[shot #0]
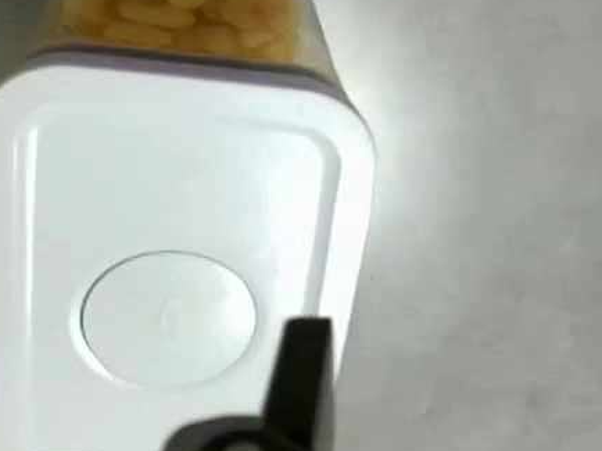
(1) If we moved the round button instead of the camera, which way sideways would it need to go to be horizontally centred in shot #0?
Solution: right
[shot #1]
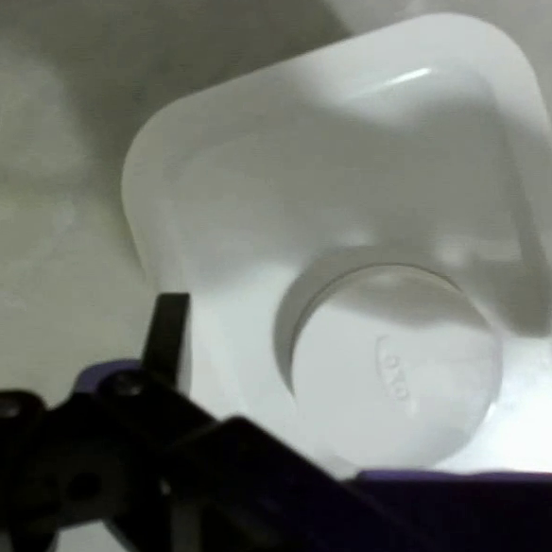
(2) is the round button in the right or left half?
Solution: right
